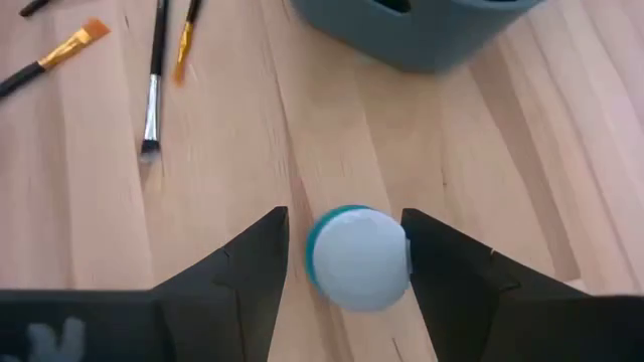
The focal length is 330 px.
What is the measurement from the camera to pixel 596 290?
176 millimetres

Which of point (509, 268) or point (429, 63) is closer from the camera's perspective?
point (509, 268)

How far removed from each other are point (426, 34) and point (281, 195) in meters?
0.111

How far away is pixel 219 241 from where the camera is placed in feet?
0.610

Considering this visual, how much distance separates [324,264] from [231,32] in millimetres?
170

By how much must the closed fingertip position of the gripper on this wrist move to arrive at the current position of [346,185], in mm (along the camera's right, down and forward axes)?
(5, -17, 80)

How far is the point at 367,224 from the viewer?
103 millimetres

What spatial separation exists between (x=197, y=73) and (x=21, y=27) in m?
0.122

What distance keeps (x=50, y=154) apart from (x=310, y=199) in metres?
0.161

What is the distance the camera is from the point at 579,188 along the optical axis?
18.6 cm

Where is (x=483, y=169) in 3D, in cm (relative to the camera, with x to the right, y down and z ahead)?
(9.5, -0.8, 18.8)

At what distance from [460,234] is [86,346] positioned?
79 mm

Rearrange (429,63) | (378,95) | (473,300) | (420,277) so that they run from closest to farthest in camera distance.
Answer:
(473,300), (420,277), (429,63), (378,95)

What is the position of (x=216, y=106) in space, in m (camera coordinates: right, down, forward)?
(-0.063, -0.047, 0.199)

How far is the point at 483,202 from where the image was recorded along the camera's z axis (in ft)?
0.608

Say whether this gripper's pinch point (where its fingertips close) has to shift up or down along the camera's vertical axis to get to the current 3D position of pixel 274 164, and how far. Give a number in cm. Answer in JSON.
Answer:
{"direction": "up", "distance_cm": 2.9}

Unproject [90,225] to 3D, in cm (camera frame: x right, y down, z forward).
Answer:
(-13.4, 2.5, 18.9)

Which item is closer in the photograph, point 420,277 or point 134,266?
point 420,277

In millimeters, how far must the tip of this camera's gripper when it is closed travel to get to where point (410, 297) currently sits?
91

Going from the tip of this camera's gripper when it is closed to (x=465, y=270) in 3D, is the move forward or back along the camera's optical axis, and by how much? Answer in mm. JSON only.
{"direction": "back", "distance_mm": 41}

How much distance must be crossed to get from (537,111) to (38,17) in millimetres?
321

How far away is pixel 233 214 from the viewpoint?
0.188 meters

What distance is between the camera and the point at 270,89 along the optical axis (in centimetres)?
20.0

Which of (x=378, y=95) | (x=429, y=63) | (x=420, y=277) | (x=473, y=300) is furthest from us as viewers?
(x=378, y=95)

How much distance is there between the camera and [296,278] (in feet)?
0.596

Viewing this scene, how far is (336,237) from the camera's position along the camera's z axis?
0.102 meters

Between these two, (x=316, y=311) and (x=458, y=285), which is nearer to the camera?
(x=458, y=285)
